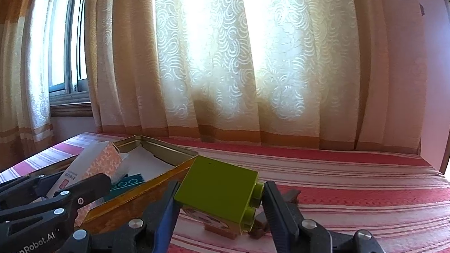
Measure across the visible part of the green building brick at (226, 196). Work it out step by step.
Real span ~ 4.4 cm
Edge pixels: (182, 182), (258, 206)
Span in the image = sqrt((258 - 182)**2 + (206 - 182)**2) = 80 px
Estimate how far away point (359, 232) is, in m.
0.06
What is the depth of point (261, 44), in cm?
42.3
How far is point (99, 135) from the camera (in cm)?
60.4
